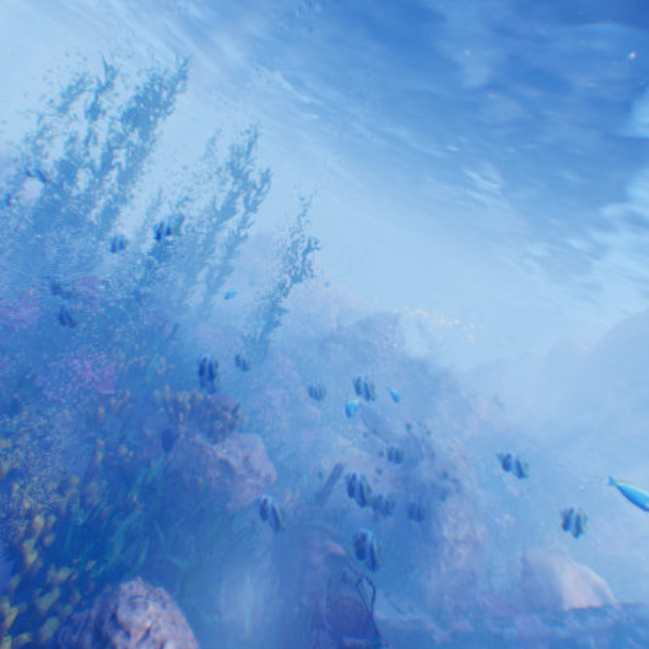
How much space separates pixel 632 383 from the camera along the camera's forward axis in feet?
96.8

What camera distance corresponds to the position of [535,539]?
16570 millimetres

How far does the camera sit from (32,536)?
656cm

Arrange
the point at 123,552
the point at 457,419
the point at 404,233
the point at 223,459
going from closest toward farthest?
the point at 123,552
the point at 223,459
the point at 457,419
the point at 404,233

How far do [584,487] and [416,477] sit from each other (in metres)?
11.4

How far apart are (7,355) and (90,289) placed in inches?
126

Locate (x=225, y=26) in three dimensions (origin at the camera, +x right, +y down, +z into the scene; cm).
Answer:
(-448, -1345, 1936)

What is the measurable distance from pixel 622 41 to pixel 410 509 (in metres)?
10.9

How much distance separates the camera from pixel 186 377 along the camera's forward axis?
41.5 ft

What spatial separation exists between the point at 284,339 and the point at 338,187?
30.0m

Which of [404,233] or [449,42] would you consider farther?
[404,233]

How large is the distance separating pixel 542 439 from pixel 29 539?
24146mm

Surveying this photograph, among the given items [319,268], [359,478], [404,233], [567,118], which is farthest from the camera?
[404,233]

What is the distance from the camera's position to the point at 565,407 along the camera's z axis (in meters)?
33.1

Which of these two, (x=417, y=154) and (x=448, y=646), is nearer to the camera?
(x=448, y=646)

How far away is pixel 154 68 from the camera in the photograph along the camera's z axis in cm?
3507

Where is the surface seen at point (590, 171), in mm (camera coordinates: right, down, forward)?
(9609, -5619, 16586)

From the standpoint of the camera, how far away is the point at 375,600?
10.1 meters

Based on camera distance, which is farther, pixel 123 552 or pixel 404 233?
pixel 404 233

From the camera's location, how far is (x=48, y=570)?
21.5ft

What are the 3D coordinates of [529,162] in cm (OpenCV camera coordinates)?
(826, -661, 1838)

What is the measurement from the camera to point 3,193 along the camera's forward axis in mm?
9195

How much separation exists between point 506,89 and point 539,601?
1346 cm
